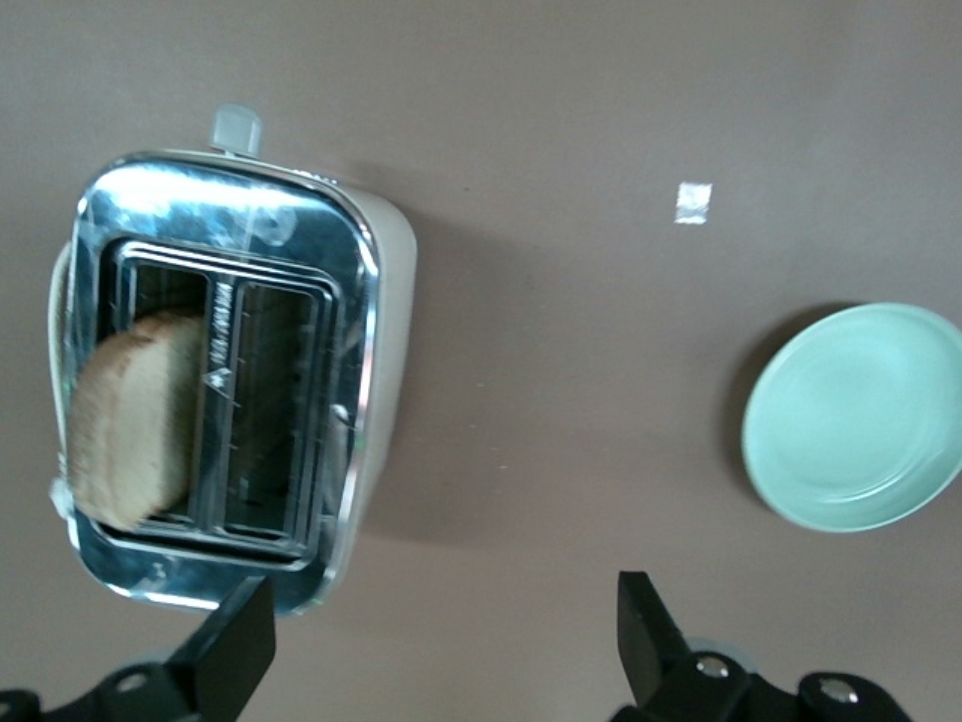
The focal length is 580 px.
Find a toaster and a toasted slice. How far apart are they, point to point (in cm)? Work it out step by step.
Toaster: at (289, 263), depth ≈ 27.8 cm
Toasted slice: at (131, 417), depth ≈ 27.0 cm
Difference in the image plane ≈ 10.2 cm
Depth difference = 27.8 - 27.0 = 0.8 cm
Total distance = sqrt(difference in the image plane^2 + depth difference^2) = sqrt(10.2^2 + 0.8^2) = 10.2 cm
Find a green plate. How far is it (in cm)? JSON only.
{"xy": [853, 412], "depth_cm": 49.3}
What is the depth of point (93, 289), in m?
0.281
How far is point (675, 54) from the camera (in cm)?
42.9
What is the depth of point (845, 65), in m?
0.433
